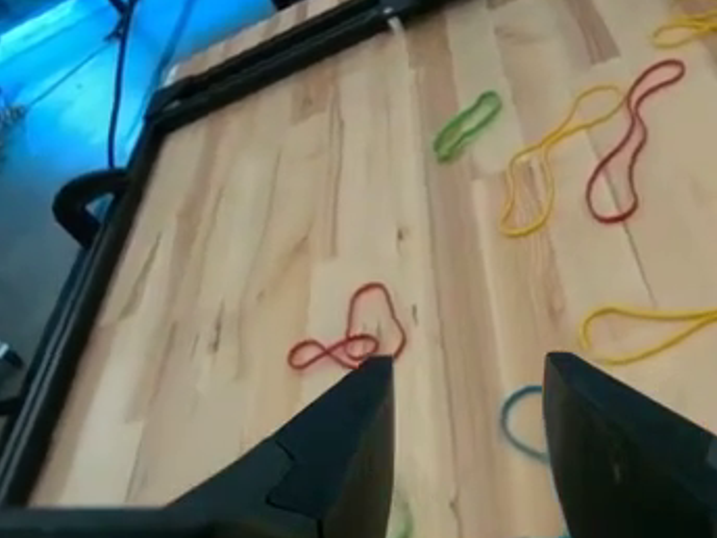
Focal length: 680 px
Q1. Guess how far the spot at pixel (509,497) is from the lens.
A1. Approx. 321 mm

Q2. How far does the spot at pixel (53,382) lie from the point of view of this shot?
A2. Approx. 561 mm

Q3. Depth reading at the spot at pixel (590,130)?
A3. Approx. 459 mm

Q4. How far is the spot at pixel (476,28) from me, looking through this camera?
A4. Approx. 631 mm

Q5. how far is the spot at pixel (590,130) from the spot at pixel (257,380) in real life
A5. Approx. 287 mm

